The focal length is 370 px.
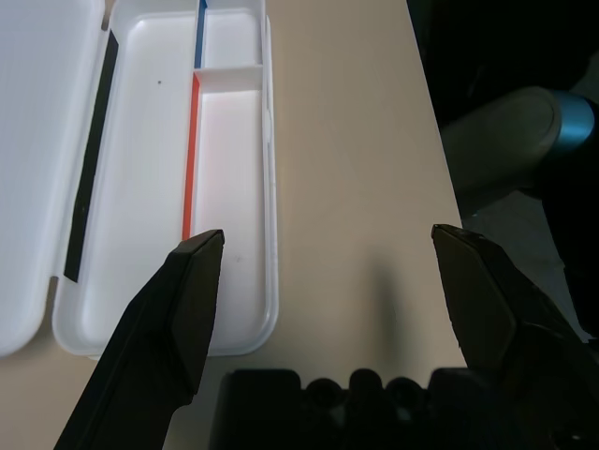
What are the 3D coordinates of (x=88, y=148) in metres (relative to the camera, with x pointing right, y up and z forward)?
(-0.099, 0.037, 0.173)

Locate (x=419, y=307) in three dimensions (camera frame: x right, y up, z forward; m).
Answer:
(0.050, -0.033, 0.152)

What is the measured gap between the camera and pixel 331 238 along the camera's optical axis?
165mm

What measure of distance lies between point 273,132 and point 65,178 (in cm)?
9.7

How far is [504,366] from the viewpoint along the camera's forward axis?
7.8 cm

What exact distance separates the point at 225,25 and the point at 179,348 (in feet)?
0.647

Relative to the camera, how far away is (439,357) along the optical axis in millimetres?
145

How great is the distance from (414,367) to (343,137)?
0.364 feet

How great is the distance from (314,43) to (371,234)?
122 millimetres

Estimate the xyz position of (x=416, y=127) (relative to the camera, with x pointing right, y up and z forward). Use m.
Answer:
(0.060, 0.051, 0.188)

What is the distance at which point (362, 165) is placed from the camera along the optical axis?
0.590 feet

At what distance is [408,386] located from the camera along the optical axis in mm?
63

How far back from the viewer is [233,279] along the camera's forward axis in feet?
0.507

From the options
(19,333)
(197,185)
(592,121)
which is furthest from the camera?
(592,121)

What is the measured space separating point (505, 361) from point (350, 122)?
0.462 feet

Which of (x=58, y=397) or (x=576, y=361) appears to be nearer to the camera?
(x=576, y=361)

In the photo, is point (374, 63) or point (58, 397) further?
point (374, 63)

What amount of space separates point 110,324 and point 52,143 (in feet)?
0.277

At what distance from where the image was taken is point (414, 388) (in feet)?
0.204

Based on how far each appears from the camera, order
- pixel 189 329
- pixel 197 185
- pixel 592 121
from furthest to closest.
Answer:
1. pixel 592 121
2. pixel 197 185
3. pixel 189 329

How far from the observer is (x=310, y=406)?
0.198ft

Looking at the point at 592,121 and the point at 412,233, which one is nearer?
the point at 412,233

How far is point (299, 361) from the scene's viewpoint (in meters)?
0.145
